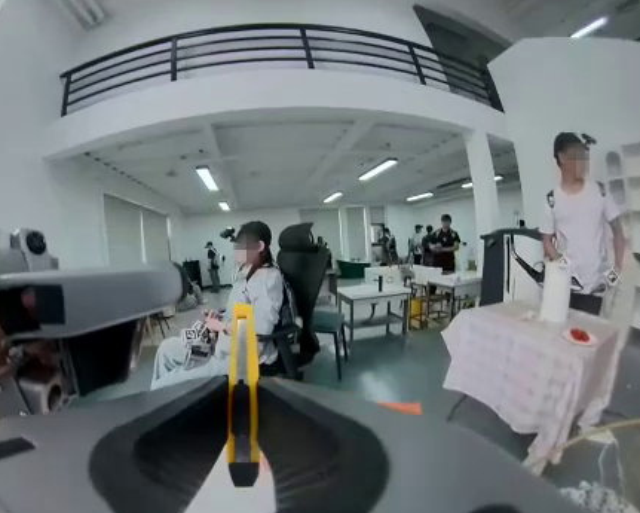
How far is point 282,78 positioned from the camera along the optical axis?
6.223ft

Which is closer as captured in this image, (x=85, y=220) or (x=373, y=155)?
(x=85, y=220)

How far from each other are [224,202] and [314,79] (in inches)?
154.32

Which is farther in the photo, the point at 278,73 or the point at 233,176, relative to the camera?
the point at 233,176

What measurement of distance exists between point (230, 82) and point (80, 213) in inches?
100.32

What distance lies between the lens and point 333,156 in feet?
12.22

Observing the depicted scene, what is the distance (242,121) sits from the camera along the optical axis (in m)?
2.38

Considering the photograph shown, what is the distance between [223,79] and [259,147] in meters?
1.46

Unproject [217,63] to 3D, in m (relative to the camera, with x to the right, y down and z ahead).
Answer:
(-0.950, -2.162, 1.863)

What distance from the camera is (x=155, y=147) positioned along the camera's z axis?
2369mm

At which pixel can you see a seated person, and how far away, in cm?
(256, 289), 100.5 cm

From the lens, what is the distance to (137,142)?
2.08 m

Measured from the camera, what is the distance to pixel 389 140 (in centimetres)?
352.9

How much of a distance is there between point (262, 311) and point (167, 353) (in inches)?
24.52

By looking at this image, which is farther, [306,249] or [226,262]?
[226,262]

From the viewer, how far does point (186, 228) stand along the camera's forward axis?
514.5cm

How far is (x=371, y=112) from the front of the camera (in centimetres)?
223.8

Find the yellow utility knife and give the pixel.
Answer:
(244, 375)

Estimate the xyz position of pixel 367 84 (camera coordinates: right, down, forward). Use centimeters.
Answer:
(59.9, -179.4, 214.1)
